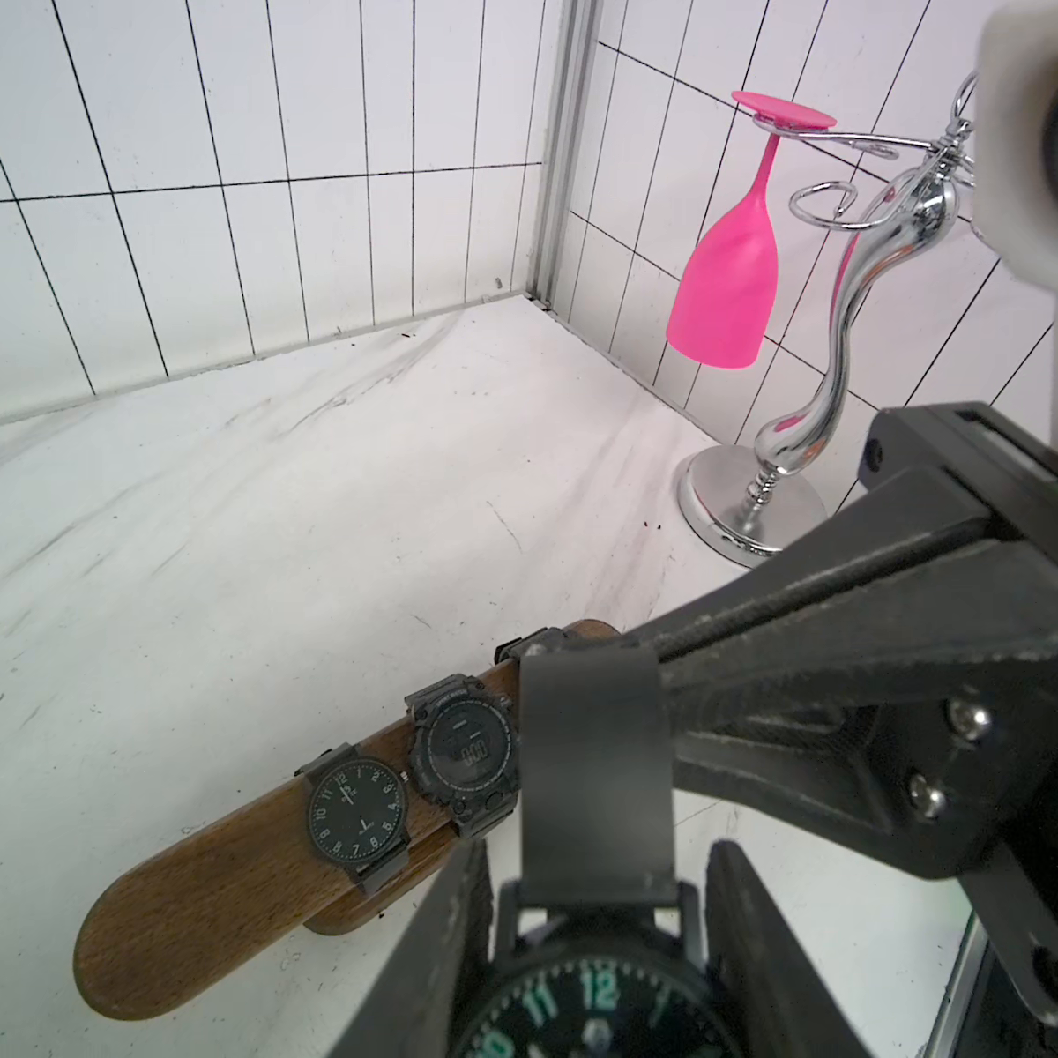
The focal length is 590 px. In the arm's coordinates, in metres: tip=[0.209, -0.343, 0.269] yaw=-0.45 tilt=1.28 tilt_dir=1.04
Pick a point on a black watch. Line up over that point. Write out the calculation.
Black watch: pixel (590, 998)
Where the gripper would land: (580, 865)
Error right in the picture ≈ -0.005 m
Error up in the picture ≈ -0.020 m
Picture right, in the arm's axes = (cos(yaw), sin(yaw)) = (cos(-0.45), sin(-0.45)) = (0.900, -0.435)
Picture up, in the arm's axes = (-sin(yaw), cos(yaw)) = (0.435, 0.900)
Move = error right × picture right + error up × picture up = -0.005 × (0.900, -0.435) + (-0.020) × (0.435, 0.900) = (-0.013, -0.016) m
Target = tip + move = (0.209, -0.343) + (-0.013, -0.016) = (0.196, -0.359) m
Distance to move = √((-0.013)² + (-0.016)²) = 0.021 m
Lined up to begin with (within 0.02 m)? 0.021 ≥ 0.02, so no
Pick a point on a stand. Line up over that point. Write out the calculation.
Stand: pixel (206, 897)
Where the gripper would land: (580, 865)
Error right in the picture ≈ -0.101 m
Error up in the picture ≈ 0.037 m (as if seen from straight overhead; perspective puts the point's pixel below the landing spot)
Picture right, in the arm's axes = (cos(yaw), sin(yaw)) = (cos(-0.45), sin(-0.45)) = (0.900, -0.435)
Picture up, in the arm's axes = (-sin(yaw), cos(yaw)) = (0.435, 0.900)
Move = error right × picture right + error up × picture up = -0.101 × (0.900, -0.435) + 0.037 × (0.435, 0.900) = (-0.075, 0.077) m
Target = tip + move = (0.209, -0.343) + (-0.075, 0.077) = (0.134, -0.266) m
Distance to move = √((-0.075)² + 0.077²) = 0.107 m
Lined up to begin with (within 0.02 m)? 0.107 ≥ 0.02, so no
